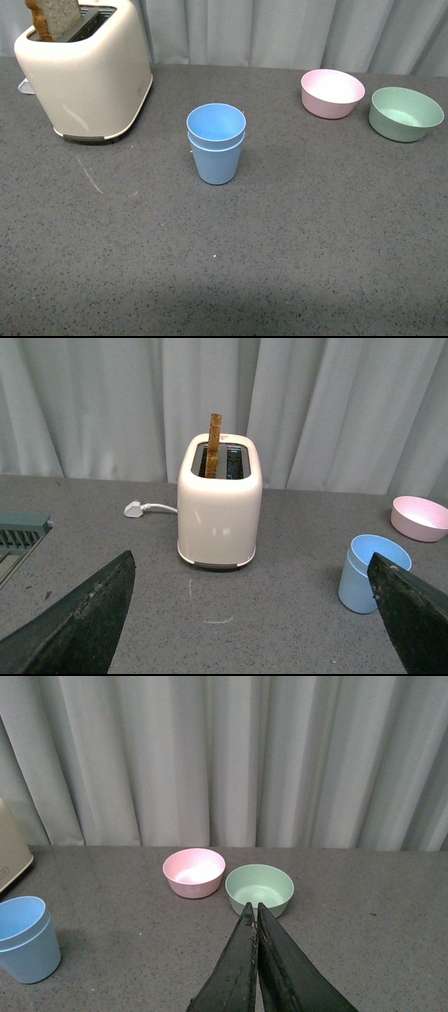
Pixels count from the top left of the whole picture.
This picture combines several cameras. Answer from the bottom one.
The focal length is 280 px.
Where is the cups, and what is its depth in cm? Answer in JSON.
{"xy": [25, 939], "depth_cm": 33.4}
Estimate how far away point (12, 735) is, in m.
0.53
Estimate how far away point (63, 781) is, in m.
0.61
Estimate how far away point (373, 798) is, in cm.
66.4
